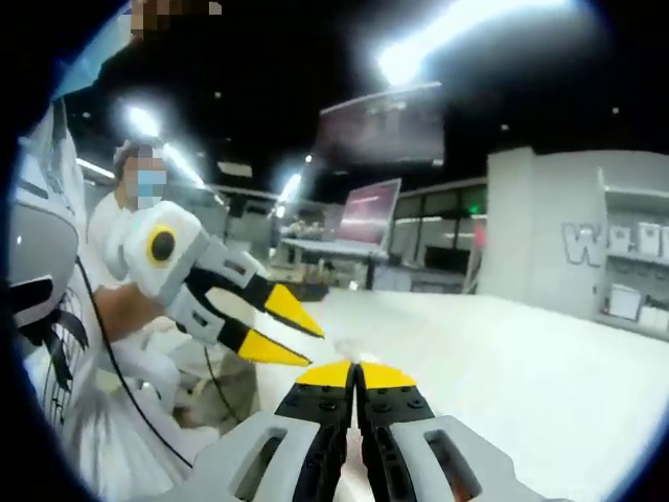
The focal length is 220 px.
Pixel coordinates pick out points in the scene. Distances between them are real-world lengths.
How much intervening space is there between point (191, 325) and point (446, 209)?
4.292 meters

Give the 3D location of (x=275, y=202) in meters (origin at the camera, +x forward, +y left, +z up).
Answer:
(4.608, 1.624, 1.266)

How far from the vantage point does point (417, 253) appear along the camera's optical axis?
4317 millimetres

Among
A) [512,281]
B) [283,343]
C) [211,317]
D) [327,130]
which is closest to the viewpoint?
[211,317]

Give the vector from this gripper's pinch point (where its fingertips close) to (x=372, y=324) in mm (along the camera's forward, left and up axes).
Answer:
(261, -32, -63)

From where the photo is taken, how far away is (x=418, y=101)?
1.999 ft

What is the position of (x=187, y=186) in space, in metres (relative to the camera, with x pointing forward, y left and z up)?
(3.925, 3.730, 1.687)

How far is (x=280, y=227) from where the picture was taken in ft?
15.088

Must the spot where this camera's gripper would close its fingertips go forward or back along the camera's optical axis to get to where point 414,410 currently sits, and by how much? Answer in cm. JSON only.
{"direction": "back", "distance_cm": 6.6}

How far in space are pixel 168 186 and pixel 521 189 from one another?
21.231ft

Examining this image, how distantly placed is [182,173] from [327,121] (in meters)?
4.769

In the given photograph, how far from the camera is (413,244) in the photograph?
4.439 metres

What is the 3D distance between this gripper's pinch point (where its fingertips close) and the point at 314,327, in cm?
4.1

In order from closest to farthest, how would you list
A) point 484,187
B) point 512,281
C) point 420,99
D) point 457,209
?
point 420,99 < point 512,281 < point 484,187 < point 457,209

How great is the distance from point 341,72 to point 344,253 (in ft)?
7.497

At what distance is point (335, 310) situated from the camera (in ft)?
1.466

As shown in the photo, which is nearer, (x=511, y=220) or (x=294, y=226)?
(x=511, y=220)

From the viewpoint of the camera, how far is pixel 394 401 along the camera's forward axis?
69 mm

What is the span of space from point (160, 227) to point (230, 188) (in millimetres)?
5111

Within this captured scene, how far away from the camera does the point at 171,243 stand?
126mm

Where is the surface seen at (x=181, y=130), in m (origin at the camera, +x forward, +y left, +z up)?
(2.392, 2.767, 2.138)

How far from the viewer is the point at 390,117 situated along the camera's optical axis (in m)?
0.680

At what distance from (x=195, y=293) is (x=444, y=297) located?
0.854 m

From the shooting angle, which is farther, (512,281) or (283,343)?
(512,281)

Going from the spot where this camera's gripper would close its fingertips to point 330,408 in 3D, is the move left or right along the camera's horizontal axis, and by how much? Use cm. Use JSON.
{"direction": "left", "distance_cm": 1.8}

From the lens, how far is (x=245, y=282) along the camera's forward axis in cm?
15.5
